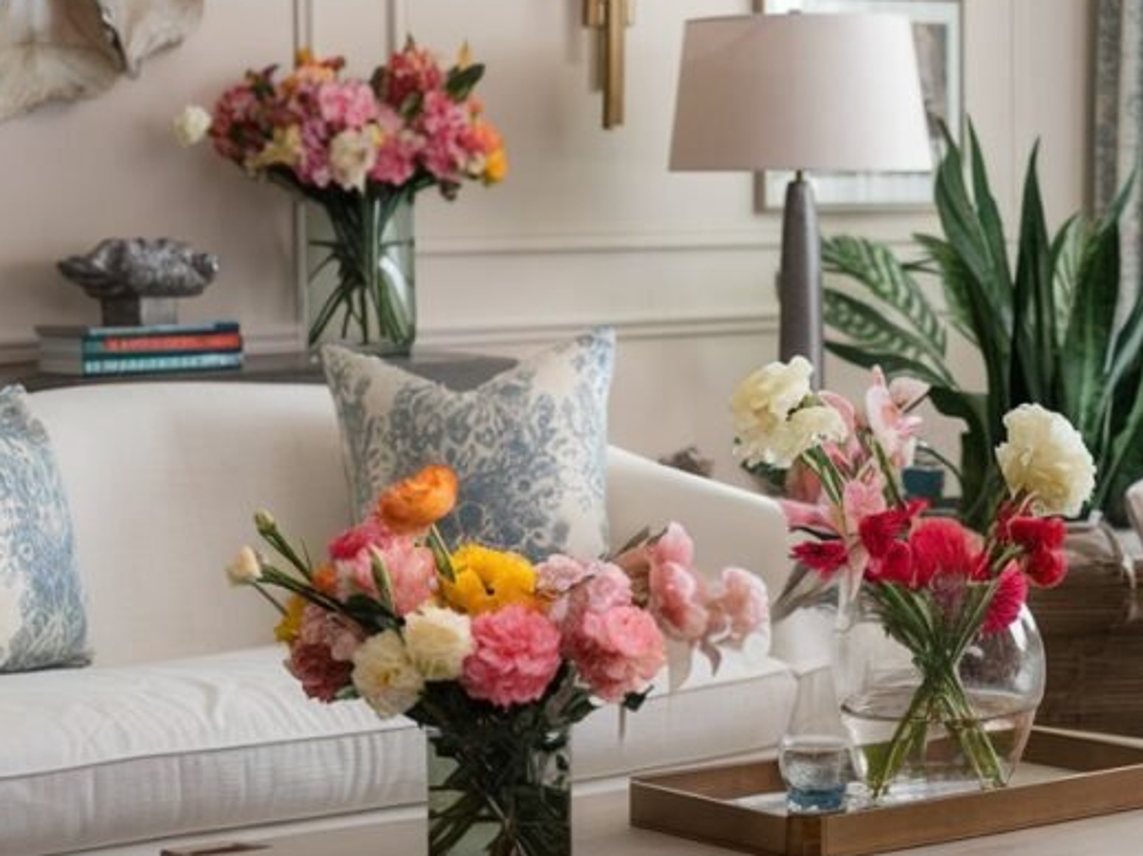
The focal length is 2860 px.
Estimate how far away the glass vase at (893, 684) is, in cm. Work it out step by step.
Edge pixels: (839, 689), (1045, 689)
Real size ≈ 23.3 cm
Size in the image = 1045 − 839 = 206 px
Depth = focal length × real size ÷ size in the image = 2860 × 23.3 ÷ 206 = 323.5 cm
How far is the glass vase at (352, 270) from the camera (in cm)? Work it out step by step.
Edge pixels: (364, 202), (365, 349)
Real size ≈ 27.1 cm
Size in the image = √((365 − 364)² + (349 − 202)²) = 147 px
Depth = focal length × real size ÷ size in the image = 2860 × 27.1 ÷ 147 = 527.3 cm
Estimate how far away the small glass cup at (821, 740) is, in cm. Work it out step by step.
Edge pixels: (808, 670), (828, 813)
Real size ≈ 16.0 cm
Size in the image = √((828 − 808)² + (813 − 670)²) = 144 px
Depth = focal length × real size ÷ size in the image = 2860 × 16.0 ÷ 144 = 317.8 cm
